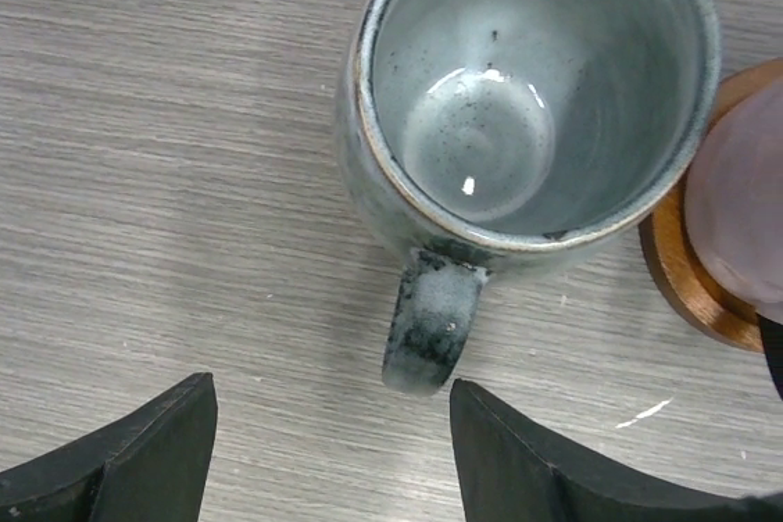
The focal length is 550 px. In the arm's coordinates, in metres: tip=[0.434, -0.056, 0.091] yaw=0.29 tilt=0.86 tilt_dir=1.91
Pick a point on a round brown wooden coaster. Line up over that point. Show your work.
Round brown wooden coaster: pixel (693, 275)
Going straight down, the gripper lands at: (342, 363)
Gap right in the image ~ 0.130 m
Gap up in the image ~ 0.036 m
Image right, in the arm's axes = (cos(yaw), sin(yaw)) = (cos(0.29), sin(0.29)) = (0.958, 0.286)
Image up, in the arm's axes = (-sin(yaw), cos(yaw)) = (-0.286, 0.958)
Move = gap right * image right + gap up * image up = 0.130 * (0.958, 0.286) + 0.036 * (-0.286, 0.958) = (0.114, 0.072) m
Target = tip + move = (0.434, -0.056) + (0.114, 0.072) = (0.548, 0.016) m
Length of the move = sqrt(0.114**2 + 0.072**2) = 0.135 m
Lined up to begin with (within 0.02 m)? 0.135 >= 0.02, so no
